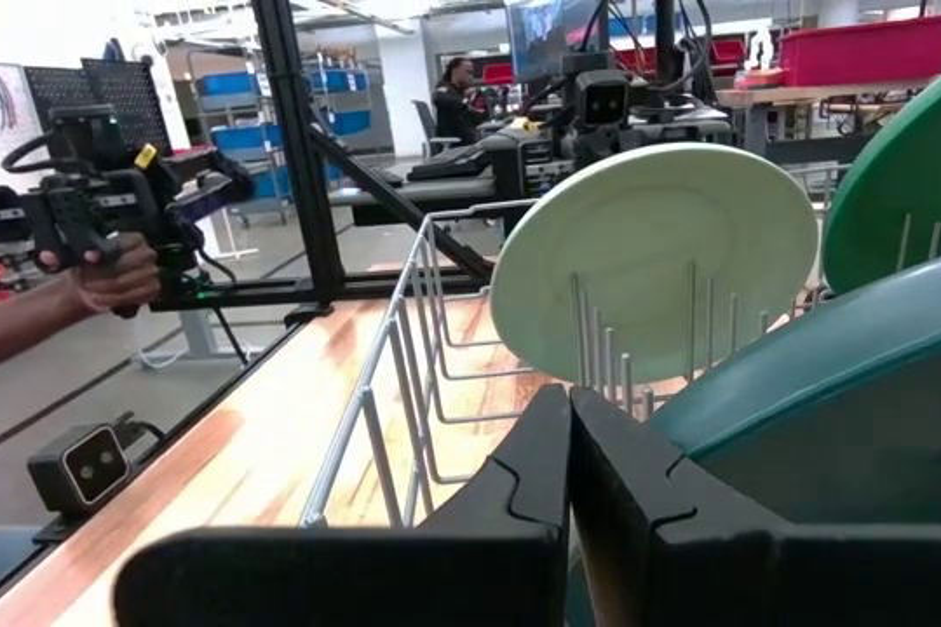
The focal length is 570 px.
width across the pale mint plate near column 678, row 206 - 20.8 cm.
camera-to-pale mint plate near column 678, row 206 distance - 34.3 cm.
